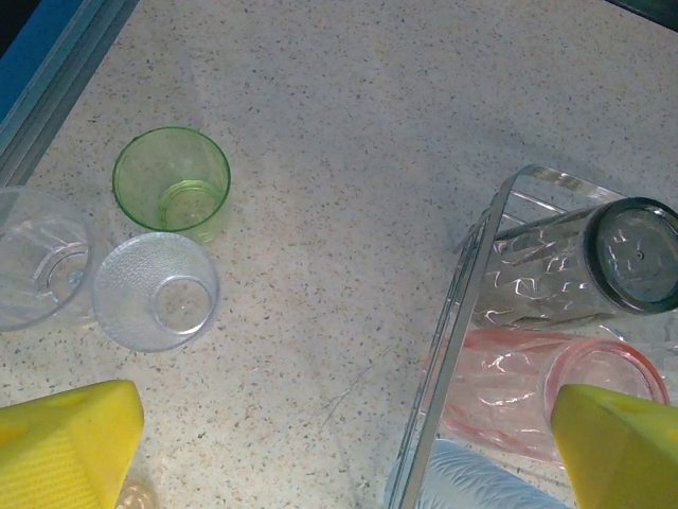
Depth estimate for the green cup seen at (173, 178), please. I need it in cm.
33.3 cm
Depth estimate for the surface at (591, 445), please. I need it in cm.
7.9 cm
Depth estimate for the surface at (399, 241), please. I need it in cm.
36.3 cm
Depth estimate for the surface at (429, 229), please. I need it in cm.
37.0 cm
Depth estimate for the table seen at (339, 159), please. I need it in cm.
37.2 cm
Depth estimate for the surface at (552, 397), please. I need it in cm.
18.3 cm
